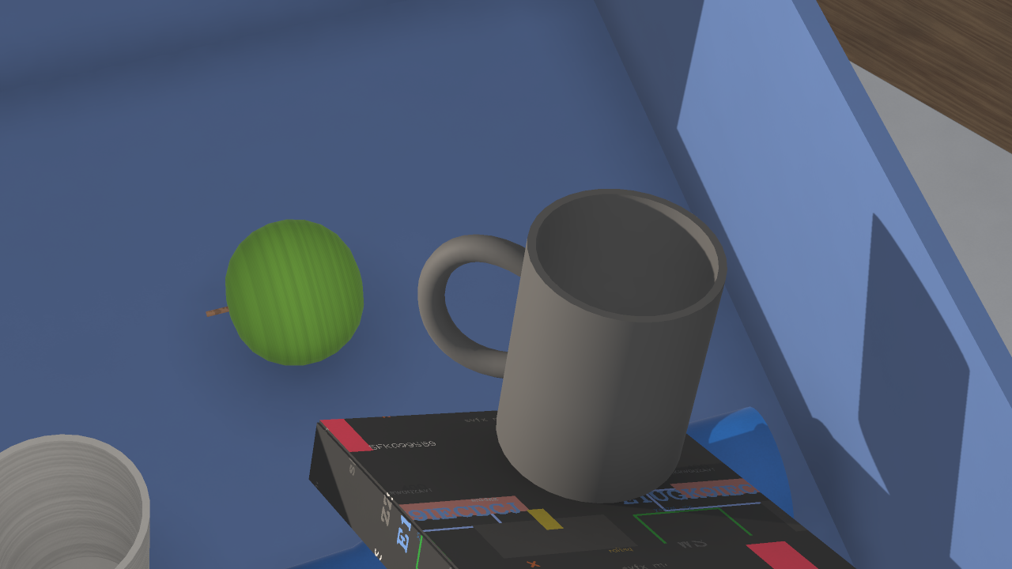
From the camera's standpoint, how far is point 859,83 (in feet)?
2.563

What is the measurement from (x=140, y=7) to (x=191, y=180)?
94mm

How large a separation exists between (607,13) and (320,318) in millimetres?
259

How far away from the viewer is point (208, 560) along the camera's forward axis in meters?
0.911

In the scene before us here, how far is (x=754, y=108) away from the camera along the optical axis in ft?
2.906

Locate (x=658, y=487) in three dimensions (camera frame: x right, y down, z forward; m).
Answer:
(0.056, 0.075, 0.783)

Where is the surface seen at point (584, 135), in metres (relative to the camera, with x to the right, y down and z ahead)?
(0.039, -0.074, 1.054)

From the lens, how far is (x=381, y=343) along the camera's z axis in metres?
0.979

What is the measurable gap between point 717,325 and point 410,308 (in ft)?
0.469

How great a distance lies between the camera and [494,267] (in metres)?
1.005

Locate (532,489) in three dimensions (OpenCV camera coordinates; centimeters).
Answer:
(1.0, 7.4, 76.3)

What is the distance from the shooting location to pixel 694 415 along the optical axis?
0.953m

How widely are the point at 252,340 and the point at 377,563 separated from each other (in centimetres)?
13.6

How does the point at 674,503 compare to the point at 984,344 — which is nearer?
the point at 984,344

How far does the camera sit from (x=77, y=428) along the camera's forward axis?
95.3 cm

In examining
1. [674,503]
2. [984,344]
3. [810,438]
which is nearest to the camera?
[984,344]

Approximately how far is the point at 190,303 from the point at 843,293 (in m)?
0.324

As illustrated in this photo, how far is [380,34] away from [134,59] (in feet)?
0.416

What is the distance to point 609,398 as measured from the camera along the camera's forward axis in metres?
0.725

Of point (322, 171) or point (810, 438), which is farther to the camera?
point (322, 171)

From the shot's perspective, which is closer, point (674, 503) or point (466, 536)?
point (466, 536)

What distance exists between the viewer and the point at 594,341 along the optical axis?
71.0 cm

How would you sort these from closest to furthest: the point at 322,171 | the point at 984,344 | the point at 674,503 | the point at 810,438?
the point at 984,344, the point at 674,503, the point at 810,438, the point at 322,171
